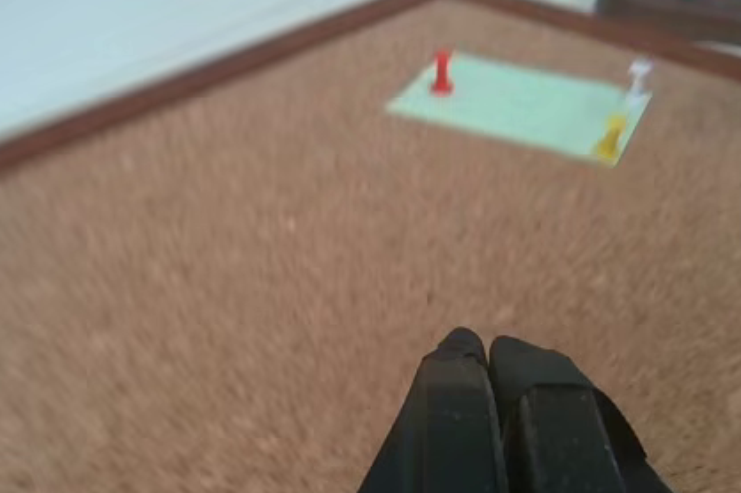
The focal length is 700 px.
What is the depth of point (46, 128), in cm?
20.7
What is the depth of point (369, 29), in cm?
27.7
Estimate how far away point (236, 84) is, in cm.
23.7
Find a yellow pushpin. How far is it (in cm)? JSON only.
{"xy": [607, 149], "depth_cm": 20.4}
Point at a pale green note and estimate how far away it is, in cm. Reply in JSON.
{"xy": [523, 105], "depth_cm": 22.6}
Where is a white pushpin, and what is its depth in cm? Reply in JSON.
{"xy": [642, 66], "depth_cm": 25.0}
